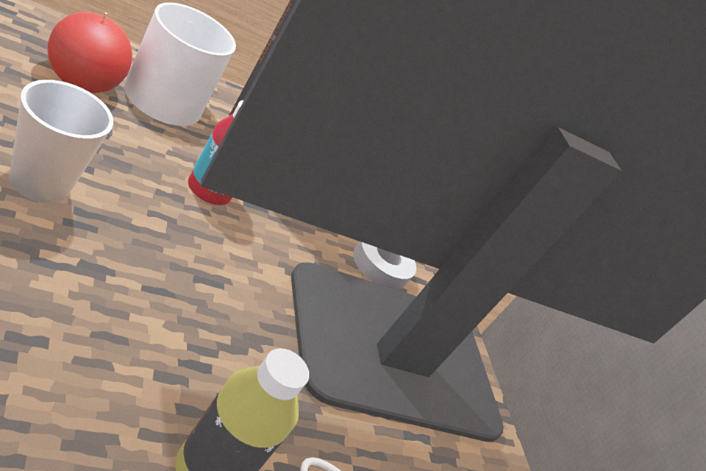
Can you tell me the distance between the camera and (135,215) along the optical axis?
68.0 cm

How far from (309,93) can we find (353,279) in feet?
0.939

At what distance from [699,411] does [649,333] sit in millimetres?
290

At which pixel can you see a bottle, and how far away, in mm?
[247,417], 463 mm

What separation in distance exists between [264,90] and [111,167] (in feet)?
0.855

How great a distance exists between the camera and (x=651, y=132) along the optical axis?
58.7cm

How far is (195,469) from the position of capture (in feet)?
1.632

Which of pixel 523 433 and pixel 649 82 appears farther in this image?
pixel 523 433

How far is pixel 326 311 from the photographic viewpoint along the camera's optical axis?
2.319 feet

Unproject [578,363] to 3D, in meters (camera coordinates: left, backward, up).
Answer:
(-0.357, -1.178, -0.202)

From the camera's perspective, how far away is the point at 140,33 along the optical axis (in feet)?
7.336

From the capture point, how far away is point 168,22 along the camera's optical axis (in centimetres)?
82.0

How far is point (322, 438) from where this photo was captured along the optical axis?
1.984 ft

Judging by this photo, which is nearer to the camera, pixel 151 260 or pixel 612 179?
pixel 612 179

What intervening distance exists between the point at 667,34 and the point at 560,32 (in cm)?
8.1

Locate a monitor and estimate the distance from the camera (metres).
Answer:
(477, 180), 0.596 metres

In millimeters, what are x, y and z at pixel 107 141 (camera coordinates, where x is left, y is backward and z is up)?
(243, -737, 93)

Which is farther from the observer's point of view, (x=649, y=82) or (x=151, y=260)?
(x=151, y=260)

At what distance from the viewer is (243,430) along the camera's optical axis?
0.465 m
